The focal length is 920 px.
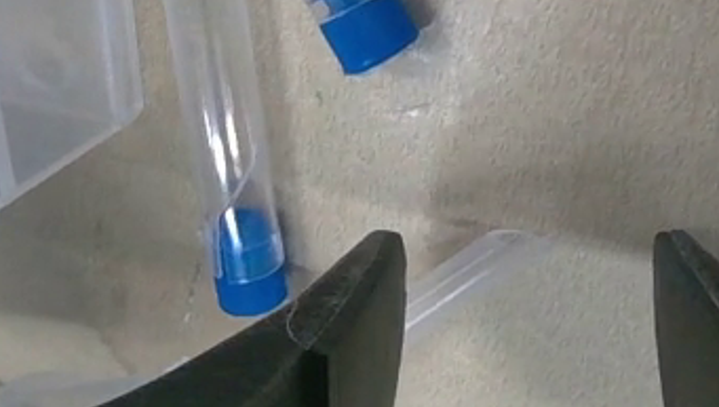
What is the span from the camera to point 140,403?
0.087 metres

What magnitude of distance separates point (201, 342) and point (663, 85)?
0.367ft

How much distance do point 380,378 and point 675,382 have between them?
0.133 feet

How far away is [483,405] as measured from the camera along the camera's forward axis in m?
0.178

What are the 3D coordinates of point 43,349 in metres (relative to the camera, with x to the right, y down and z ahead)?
(-0.068, 0.032, 0.221)

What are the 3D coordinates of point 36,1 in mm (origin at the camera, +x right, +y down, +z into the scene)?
(-51, -33, 160)

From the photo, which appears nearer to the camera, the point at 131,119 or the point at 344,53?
the point at 344,53

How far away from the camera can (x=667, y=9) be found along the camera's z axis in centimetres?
12.7

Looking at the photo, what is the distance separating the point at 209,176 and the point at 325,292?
0.207ft

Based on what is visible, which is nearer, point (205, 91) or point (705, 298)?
point (705, 298)

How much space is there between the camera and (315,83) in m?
0.158

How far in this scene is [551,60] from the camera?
0.138 meters

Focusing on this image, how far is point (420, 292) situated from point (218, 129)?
0.152ft

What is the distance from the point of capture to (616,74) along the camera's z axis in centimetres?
13.5

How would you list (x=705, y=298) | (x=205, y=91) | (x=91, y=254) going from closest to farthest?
(x=705, y=298) → (x=205, y=91) → (x=91, y=254)

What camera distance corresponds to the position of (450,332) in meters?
0.173

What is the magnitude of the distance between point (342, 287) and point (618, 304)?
5.9cm

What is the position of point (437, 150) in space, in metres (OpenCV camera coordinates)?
(0.013, -0.009, 0.155)

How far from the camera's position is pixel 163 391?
0.298 ft

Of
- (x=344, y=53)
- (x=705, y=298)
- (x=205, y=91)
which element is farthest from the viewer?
(x=205, y=91)

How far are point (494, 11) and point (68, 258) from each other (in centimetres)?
11.0

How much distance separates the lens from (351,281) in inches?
4.77

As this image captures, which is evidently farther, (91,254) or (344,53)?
(91,254)
